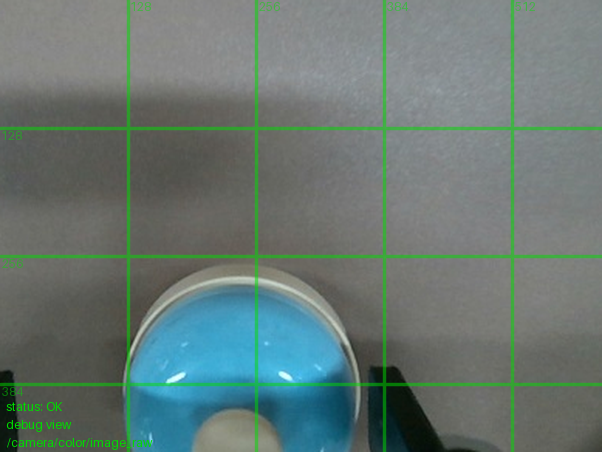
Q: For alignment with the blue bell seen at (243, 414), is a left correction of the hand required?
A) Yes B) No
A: B
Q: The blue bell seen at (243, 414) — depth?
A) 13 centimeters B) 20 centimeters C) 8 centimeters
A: A
